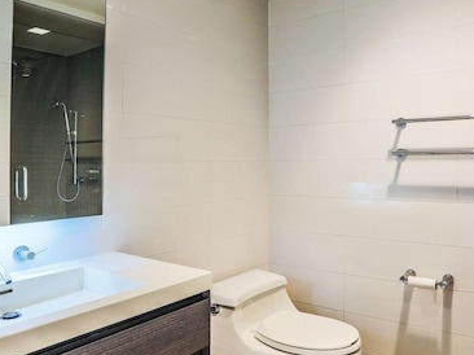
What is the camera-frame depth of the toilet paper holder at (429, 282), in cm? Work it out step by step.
Edge pixels: (399, 277), (454, 283)
Physical span parallel to the image plane ~ 26.1 cm
Span in the image = sqrt((454 - 399)**2 + (283 - 277)**2) = 55 px
Focal length ~ 450 px
Distance from the camera = focal length * physical span / span in the image = 450 * 26.1 / 55 = 213.5 cm
